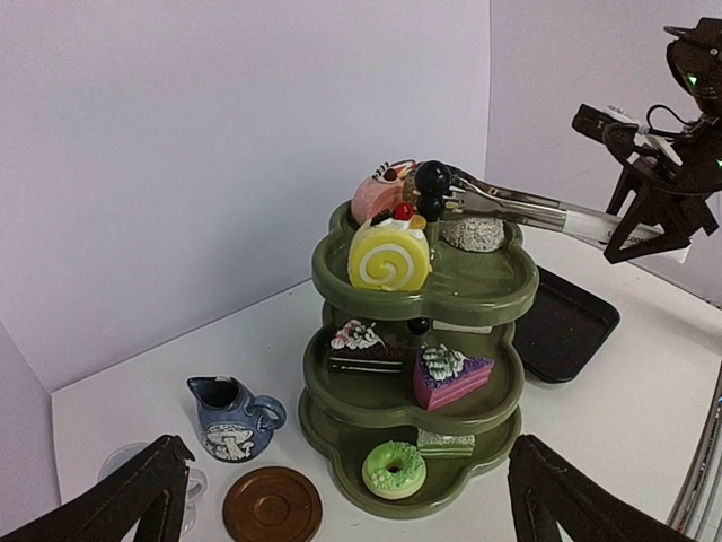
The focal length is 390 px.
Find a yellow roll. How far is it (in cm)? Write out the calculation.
Location: (389, 253)
Endpoints: (350, 255), (429, 255)
Apparent size = 429 - 350 = 79 px
Real size ≈ 5.5 cm
Depth = focal length * real size / apparent size = 390 * 5.5 / 79 = 27.2 cm
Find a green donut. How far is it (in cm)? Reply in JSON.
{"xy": [395, 468], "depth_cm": 37.8}
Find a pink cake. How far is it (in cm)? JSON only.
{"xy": [447, 375], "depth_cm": 30.8}
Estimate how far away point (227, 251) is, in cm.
63.7
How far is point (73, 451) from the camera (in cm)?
40.6
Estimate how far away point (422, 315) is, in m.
0.259
